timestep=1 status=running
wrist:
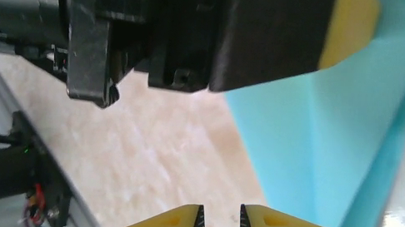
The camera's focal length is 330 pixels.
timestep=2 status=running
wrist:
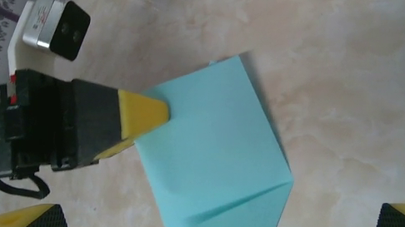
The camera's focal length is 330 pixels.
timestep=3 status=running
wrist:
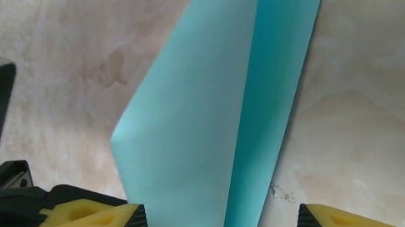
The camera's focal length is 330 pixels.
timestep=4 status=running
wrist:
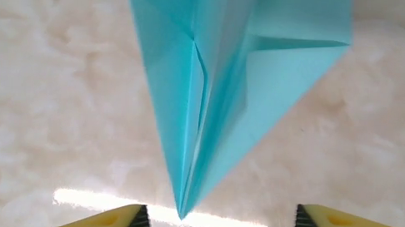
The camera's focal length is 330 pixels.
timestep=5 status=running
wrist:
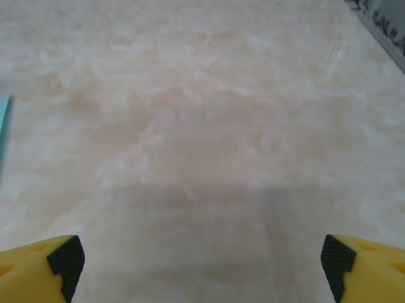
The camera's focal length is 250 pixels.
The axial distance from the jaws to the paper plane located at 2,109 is 6.0 inches.
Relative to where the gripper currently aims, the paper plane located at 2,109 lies 7.2 inches to the left and 0.4 inches up.
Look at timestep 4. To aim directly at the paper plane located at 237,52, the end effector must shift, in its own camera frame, up.
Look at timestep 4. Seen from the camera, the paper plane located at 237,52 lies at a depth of 6.7 inches.
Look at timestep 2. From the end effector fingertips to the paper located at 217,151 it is 5.7 inches.
